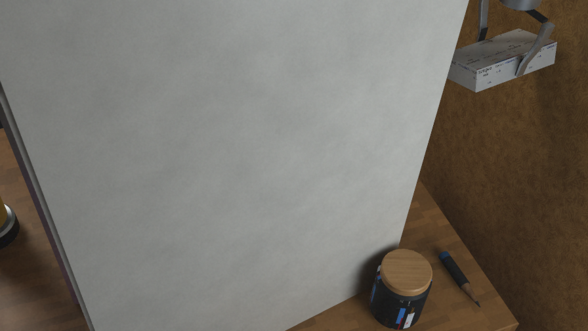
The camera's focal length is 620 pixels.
[INFO] camera-to-surface at (245,284) distance: 0.771 m.
[INFO] distance camera to the box seen at (497,60): 0.997 m.
[INFO] the jar seen at (400,289) range from camera: 0.856 m.
[INFO] measured depth of the surface at (178,264): 0.669 m.
[INFO] distance the marker seen at (457,275) to the jar seen at (400,289): 0.171 m.
[INFO] far object the surface at (92,52) vs the marker seen at (457,275): The marker seen at (457,275).
[INFO] the box seen at (497,60) distance from the surface at (178,264): 0.625 m.
